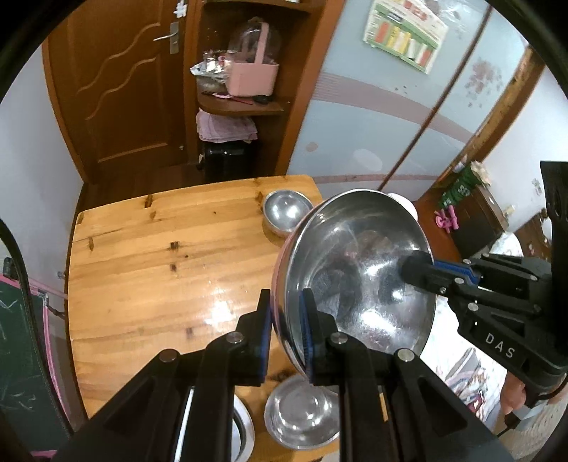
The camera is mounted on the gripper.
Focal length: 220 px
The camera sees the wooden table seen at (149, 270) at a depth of 36.1 cm.
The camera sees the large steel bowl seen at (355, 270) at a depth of 14.6 cm.
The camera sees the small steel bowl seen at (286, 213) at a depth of 45.4 cm.
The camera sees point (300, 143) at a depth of 79.1 cm.
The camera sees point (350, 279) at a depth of 14.5 cm.
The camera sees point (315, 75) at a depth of 51.7 cm.
